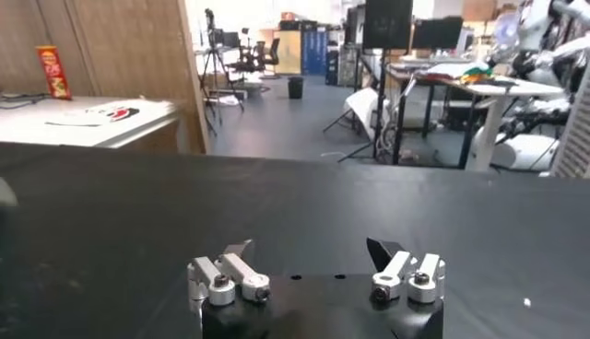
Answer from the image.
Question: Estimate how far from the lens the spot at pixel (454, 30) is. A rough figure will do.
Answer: It's 335cm away.

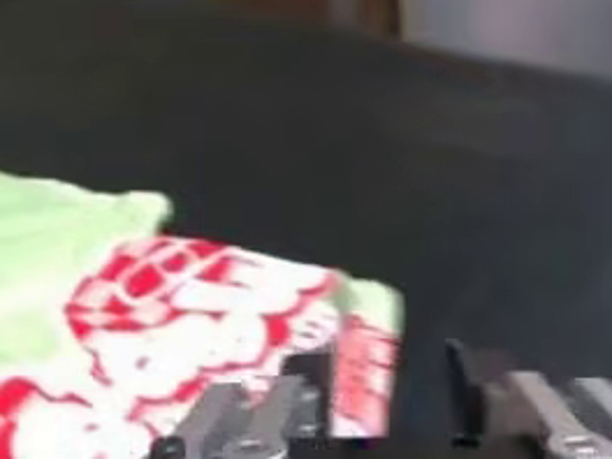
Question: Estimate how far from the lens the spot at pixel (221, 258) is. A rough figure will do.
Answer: It's 27cm away.

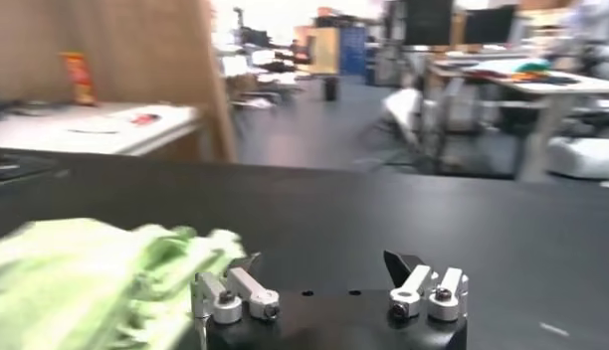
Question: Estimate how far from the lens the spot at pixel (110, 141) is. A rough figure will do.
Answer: It's 89cm away.

